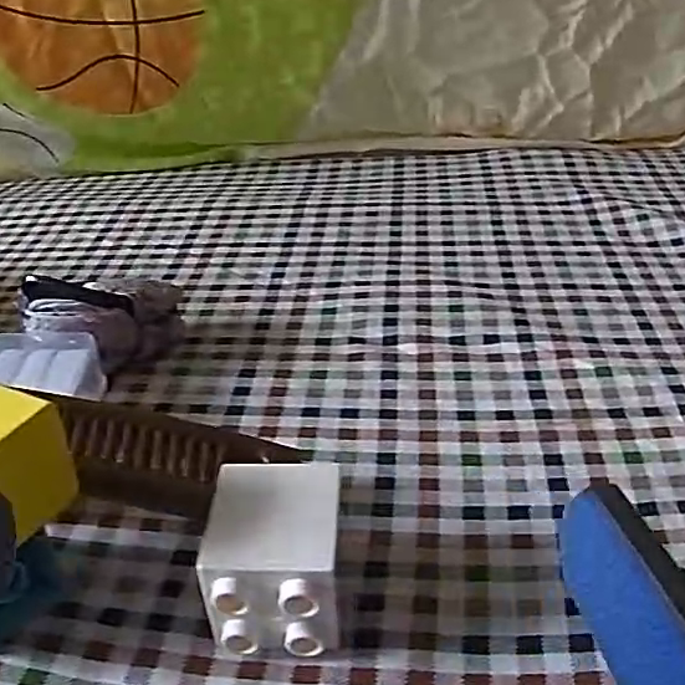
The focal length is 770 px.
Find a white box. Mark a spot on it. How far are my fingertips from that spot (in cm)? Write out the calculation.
Where the fingertips would meet: pixel (291, 491), depth: about 12.9 cm
White box: pixel (272, 526), depth: about 17.4 cm
Forward = object depth - fingertip depth = 17.4 - 12.9 = 4.5 cm
Right of the fingertips: about -0.4 cm
Down from the fingertips: about 2.2 cm
Distance = sqrt(forward^2 + right^2 + down^2) = sqrt(4.5^2 + (-0.4)^2 + 2.2^2) = 5.0 cm
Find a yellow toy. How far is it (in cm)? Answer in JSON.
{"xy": [3, 436], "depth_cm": 16.4}
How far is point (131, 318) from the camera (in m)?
0.29
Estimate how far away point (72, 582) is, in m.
0.20
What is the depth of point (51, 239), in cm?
43.9
